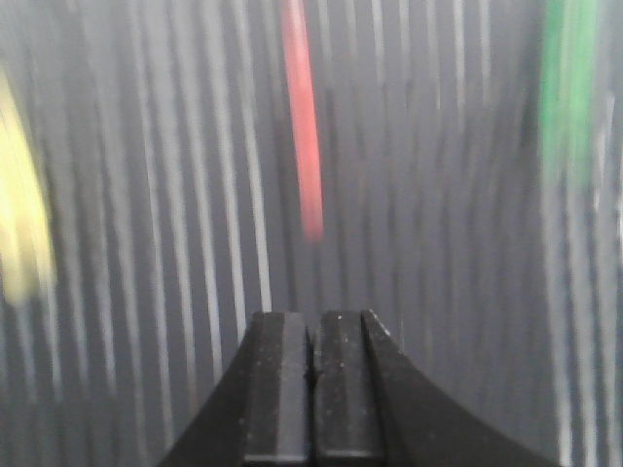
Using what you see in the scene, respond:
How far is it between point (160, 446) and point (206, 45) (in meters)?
0.251

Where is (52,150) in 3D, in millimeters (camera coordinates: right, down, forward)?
(-159, -42, 300)

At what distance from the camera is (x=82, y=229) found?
30.0 centimetres

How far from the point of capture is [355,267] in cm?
30.5

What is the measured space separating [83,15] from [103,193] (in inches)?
4.36

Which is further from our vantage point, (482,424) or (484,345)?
(484,345)

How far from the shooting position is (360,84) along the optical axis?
30.6 cm

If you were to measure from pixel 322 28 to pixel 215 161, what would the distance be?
10.7 centimetres

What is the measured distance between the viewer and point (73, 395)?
300 mm

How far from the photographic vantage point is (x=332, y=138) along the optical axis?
12.03 inches

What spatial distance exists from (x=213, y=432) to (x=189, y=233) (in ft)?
0.791

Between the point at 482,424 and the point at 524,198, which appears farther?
the point at 524,198

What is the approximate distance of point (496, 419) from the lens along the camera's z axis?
31.1cm

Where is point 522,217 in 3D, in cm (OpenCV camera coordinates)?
(13.5, -0.1, 31.1)

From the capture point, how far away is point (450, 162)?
308 millimetres

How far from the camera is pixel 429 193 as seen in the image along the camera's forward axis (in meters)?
0.307

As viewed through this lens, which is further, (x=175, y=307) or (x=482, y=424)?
(x=175, y=307)

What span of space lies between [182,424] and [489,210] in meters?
0.234

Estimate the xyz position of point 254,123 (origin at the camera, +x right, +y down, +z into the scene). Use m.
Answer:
(-0.036, -0.060, 0.304)

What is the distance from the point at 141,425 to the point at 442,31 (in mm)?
310

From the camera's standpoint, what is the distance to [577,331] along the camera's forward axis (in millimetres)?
314
